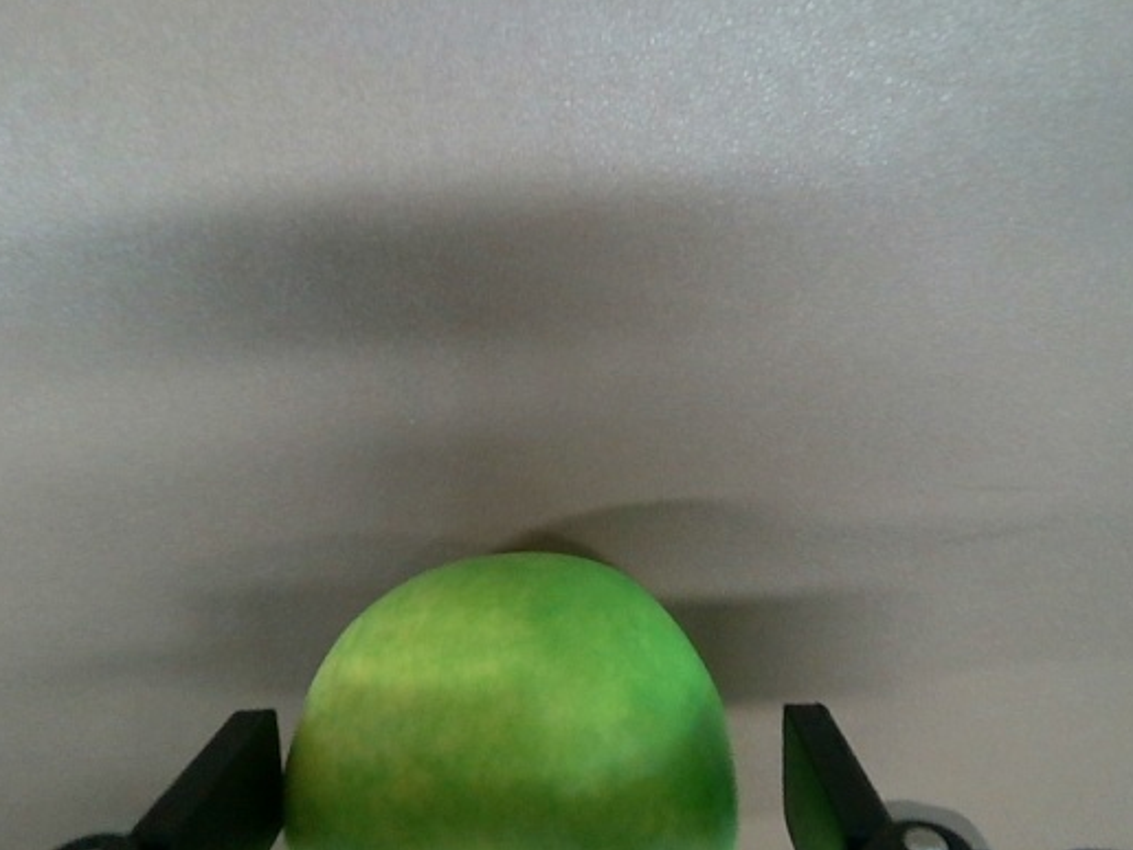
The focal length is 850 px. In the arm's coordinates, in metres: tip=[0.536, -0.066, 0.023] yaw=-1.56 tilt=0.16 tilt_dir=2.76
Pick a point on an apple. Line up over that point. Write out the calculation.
Apple: at (512, 739)
Where the gripper would land: (533, 723)
Error right in the picture ≈ 0.001 m
Error up in the picture ≈ 0.020 m
Picture right, in the arm's axes = (cos(yaw), sin(yaw)) = (cos(-1.56), sin(-1.56)) = (0.011, -1.000)
Picture up, in the arm's axes = (-sin(yaw), cos(yaw)) = (1.000, 0.011)
Move = error right × picture right + error up × picture up = 0.001 × (0.011, -1.000) + 0.020 × (1.000, 0.011) = (0.020, -0.001) m
Goal = tip + move = (0.536, -0.066) + (0.020, -0.001) = (0.556, -0.067) m
Distance to move = √(0.020² + (-0.001)²) = 0.02002 m
Lined up before the move (within 0.02 m)? 0.02002 ≥ 0.02, so no
